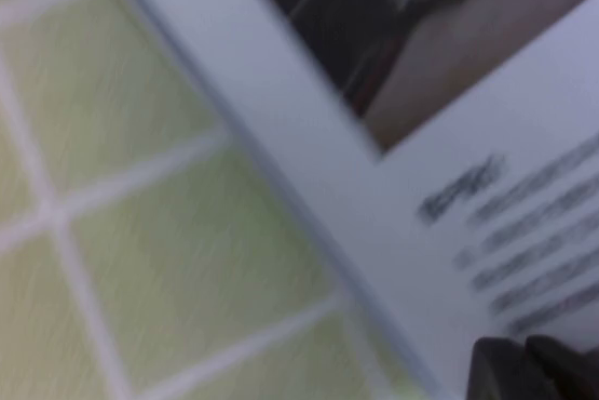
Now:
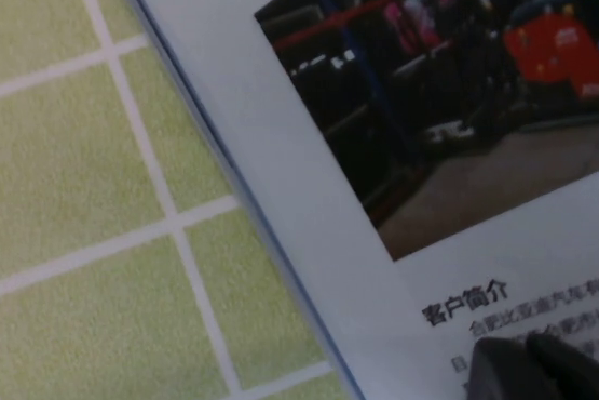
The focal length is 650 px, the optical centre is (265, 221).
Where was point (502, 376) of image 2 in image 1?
on the gripper
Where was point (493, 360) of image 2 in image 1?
on the gripper
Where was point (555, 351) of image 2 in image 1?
on the gripper
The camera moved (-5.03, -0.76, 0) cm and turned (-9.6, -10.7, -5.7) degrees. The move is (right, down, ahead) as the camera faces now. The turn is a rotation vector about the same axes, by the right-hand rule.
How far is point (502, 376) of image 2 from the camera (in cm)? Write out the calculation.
Match in image 1: it moves with the camera, so can't triangulate
Estimated depth ≈ 9.5 cm
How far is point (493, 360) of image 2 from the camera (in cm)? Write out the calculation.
Match in image 1: it moves with the camera, so can't triangulate
Estimated depth ≈ 10.1 cm
